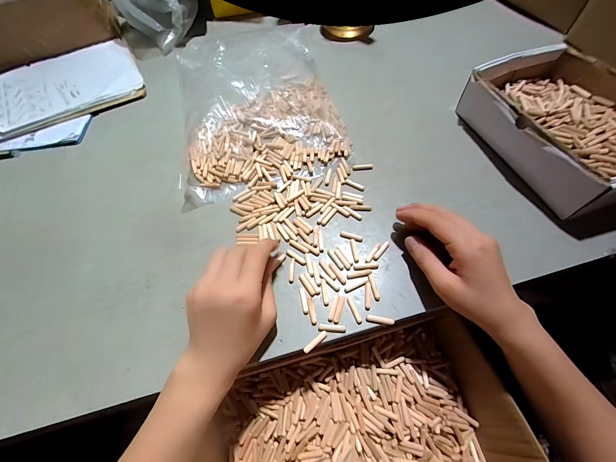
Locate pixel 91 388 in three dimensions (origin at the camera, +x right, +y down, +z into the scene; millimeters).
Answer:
(-227, 165, 288)

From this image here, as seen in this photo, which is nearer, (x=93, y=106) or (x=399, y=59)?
(x=93, y=106)

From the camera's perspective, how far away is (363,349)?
1.191 feet

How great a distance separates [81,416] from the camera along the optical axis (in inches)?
11.13

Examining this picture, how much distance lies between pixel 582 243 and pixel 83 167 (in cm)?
72.5

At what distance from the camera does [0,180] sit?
0.454m

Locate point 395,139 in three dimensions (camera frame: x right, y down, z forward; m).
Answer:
(0.140, -0.148, 0.441)

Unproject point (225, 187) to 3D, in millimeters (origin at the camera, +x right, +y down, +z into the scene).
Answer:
(-124, -66, 410)

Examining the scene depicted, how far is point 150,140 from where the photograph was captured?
47.5 centimetres

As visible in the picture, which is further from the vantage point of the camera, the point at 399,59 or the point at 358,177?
the point at 399,59

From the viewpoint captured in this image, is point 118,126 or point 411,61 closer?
point 118,126

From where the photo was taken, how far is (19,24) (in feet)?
1.795

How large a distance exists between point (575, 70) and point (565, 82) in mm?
19

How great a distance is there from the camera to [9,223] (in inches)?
15.83

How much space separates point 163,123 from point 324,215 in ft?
1.154

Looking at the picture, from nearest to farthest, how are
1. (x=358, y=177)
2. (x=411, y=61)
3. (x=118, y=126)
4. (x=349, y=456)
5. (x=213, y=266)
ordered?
(x=213, y=266)
(x=349, y=456)
(x=358, y=177)
(x=118, y=126)
(x=411, y=61)

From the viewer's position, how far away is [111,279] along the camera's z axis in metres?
0.346

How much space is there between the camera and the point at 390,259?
0.338m

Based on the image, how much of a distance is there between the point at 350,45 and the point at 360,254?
507mm

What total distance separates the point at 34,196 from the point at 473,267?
2.022ft

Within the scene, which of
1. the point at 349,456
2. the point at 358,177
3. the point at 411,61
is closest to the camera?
the point at 349,456

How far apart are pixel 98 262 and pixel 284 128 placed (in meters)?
0.332

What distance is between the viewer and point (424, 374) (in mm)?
356
